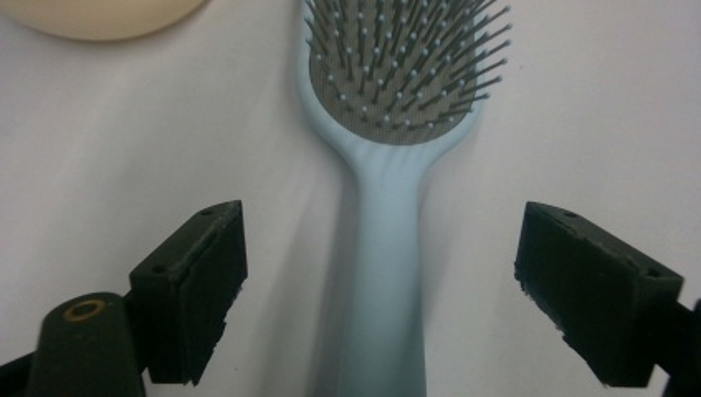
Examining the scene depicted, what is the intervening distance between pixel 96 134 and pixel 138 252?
0.162 ft

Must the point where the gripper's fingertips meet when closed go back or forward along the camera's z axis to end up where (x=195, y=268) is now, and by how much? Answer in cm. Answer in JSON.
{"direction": "back", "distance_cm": 4.5}

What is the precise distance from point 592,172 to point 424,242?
0.265 ft

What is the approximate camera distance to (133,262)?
12.8 cm

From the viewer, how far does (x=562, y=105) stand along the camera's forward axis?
0.516ft

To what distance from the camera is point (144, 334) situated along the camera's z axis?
0.211ft

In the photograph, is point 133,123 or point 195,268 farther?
point 133,123

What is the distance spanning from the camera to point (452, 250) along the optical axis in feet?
0.46

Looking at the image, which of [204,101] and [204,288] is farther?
[204,101]

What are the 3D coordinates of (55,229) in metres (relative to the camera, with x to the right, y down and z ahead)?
(-0.107, 0.011, 0.129)

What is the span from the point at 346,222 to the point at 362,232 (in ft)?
0.06

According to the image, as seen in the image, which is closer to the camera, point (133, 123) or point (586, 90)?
point (133, 123)

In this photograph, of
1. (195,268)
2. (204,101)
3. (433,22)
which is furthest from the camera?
(204,101)

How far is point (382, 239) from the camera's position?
0.394 ft

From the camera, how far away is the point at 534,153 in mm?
151

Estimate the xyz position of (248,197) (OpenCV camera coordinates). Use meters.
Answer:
(-0.039, 0.000, 0.137)

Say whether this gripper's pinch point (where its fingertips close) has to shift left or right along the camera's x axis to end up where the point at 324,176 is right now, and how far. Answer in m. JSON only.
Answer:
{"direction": "left", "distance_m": 0.020}

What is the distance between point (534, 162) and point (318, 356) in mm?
116

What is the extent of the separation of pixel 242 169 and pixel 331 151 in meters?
0.04

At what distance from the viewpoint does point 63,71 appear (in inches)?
5.55

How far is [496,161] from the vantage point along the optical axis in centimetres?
14.9

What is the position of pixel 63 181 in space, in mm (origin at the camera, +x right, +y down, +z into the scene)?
(-107, -6, 132)

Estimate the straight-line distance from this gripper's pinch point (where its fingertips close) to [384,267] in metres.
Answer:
0.01

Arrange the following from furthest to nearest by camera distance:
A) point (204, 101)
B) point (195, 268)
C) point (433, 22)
point (204, 101), point (433, 22), point (195, 268)

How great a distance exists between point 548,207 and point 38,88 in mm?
183

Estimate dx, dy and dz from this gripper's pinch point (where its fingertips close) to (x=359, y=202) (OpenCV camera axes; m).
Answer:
(-0.006, -0.006, 0.012)

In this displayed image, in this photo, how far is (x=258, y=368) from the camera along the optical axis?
125 mm
